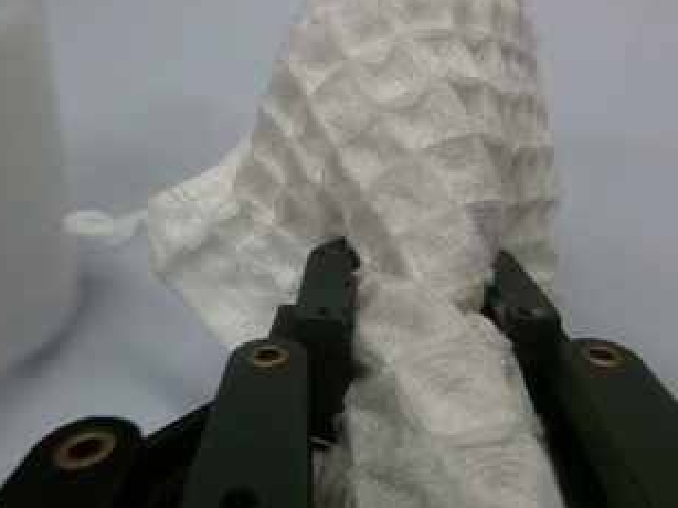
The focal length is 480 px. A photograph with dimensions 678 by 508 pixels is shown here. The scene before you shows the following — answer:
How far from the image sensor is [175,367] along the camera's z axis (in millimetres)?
192

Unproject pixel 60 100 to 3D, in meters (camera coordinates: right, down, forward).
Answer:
(-0.190, -0.105, 0.338)

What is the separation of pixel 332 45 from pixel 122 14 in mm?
382

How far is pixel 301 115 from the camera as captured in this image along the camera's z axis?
0.343ft

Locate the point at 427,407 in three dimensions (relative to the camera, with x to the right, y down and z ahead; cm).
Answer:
(1.2, 2.0, 6.3)

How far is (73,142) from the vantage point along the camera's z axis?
0.30m

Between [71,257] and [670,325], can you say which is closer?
[670,325]

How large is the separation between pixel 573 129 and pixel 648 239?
0.222 feet

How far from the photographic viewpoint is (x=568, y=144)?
0.21 meters

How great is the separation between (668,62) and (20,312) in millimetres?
331

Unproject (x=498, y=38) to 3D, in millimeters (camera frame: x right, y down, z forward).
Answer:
(32, -44, 96)

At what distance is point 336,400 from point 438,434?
22 mm

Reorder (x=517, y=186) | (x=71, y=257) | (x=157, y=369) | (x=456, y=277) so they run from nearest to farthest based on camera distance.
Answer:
(x=456, y=277) → (x=517, y=186) → (x=157, y=369) → (x=71, y=257)

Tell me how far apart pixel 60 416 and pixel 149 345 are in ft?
0.13

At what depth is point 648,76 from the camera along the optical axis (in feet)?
0.74

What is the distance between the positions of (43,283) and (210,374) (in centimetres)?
10.8

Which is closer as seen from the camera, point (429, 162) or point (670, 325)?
point (429, 162)

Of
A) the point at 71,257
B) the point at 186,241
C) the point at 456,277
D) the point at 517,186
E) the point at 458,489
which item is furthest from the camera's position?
the point at 71,257

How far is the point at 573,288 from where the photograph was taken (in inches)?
6.75

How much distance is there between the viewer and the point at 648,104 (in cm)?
21.4

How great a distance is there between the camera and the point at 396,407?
67 millimetres

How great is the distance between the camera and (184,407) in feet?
0.59

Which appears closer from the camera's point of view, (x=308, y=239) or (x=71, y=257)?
(x=308, y=239)
